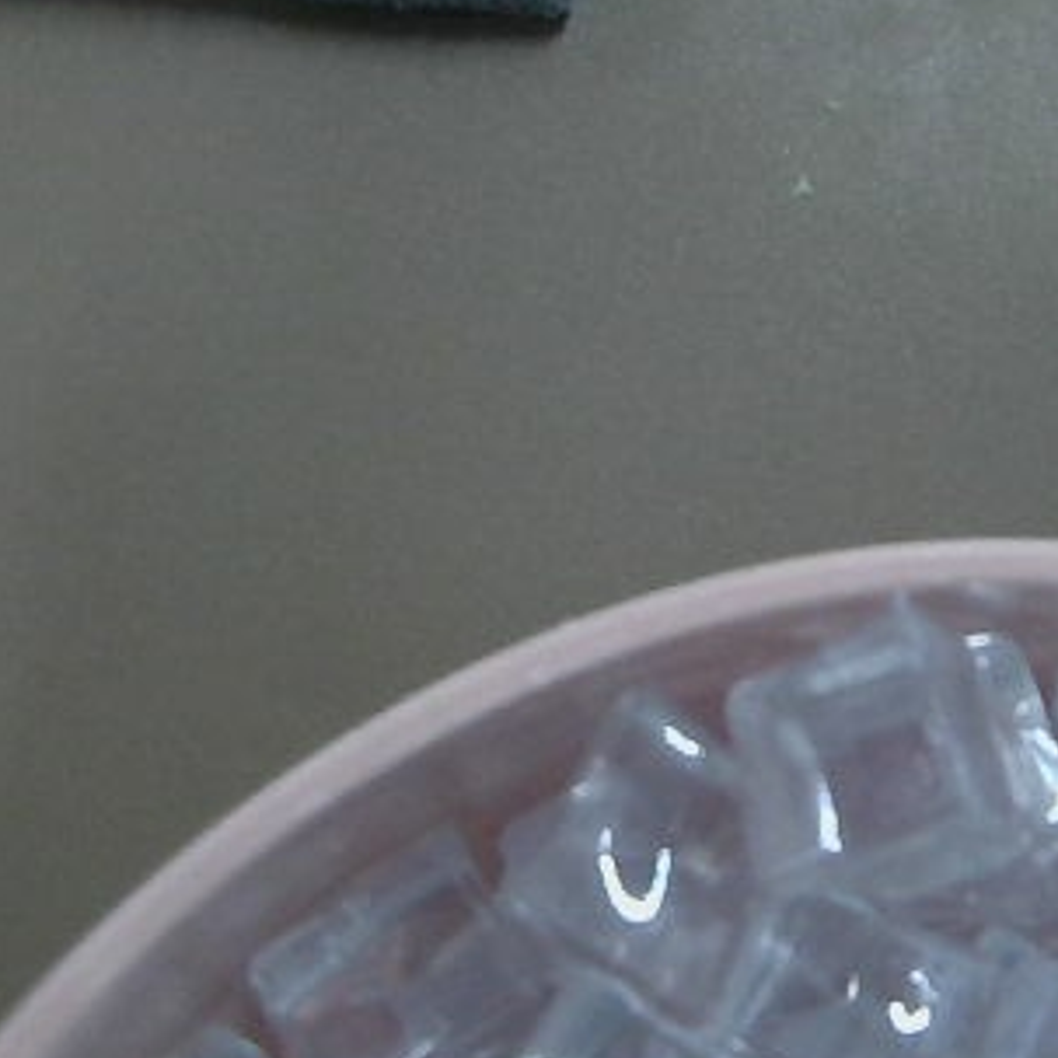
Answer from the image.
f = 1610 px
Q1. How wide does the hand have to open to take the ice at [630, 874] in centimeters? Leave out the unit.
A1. 2.2

